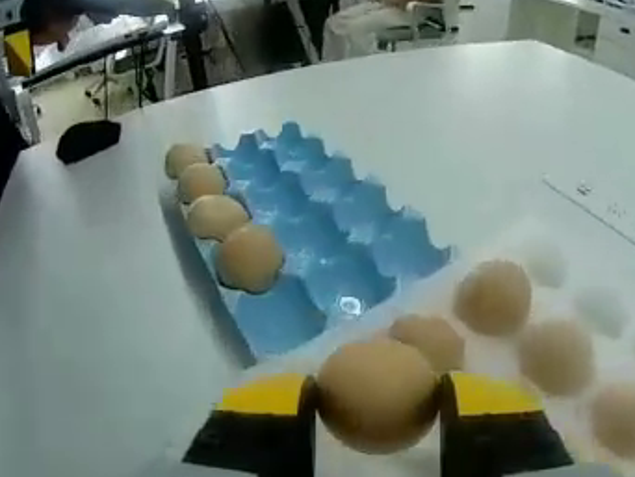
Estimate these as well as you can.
| the tan egg at <377, 392> camera range | 0.100m |
| the blue egg tray at <340, 221> camera range | 0.269m |
| the point at <101, 349> camera range | 0.231m |
